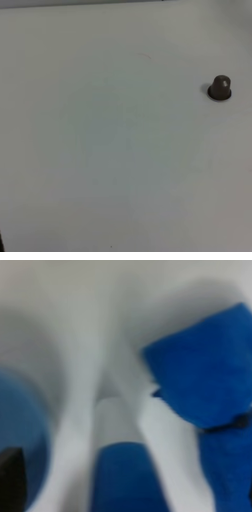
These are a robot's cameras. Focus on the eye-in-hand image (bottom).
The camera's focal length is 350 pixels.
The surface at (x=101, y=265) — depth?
25.1 cm.
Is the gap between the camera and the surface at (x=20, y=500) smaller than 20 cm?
Yes.
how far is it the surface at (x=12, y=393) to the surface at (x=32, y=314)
5.8 cm
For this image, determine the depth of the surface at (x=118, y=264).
The camera is 25.2 cm from the surface at (x=118, y=264).
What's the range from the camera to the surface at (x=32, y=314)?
Depth: 25.1 cm.
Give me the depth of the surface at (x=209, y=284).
25.9 cm.
